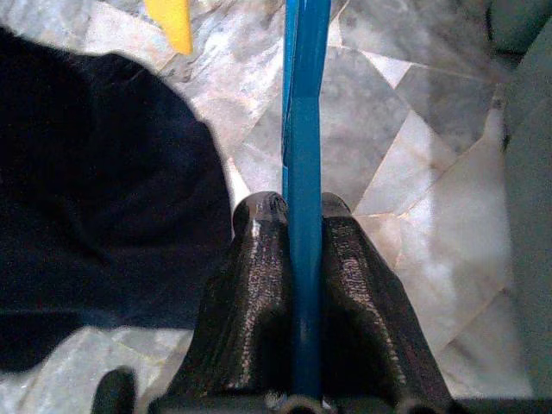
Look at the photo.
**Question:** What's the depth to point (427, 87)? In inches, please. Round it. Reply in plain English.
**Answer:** Point (427, 87) sits 34 inches from the camera.

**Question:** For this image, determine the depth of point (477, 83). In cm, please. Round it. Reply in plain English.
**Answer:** From the lens, point (477, 83) is about 88 centimeters away.

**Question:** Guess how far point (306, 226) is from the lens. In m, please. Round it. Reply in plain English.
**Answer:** Point (306, 226) is at a depth of 0.07 meters.

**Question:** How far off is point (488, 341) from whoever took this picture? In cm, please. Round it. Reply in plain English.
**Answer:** The distance from the camera to point (488, 341) is 66 centimeters.

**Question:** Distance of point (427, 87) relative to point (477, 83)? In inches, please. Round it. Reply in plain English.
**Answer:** The distance of point (477, 83) from point (427, 87) is about 5 inches.

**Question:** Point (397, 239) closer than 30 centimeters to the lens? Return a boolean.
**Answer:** False

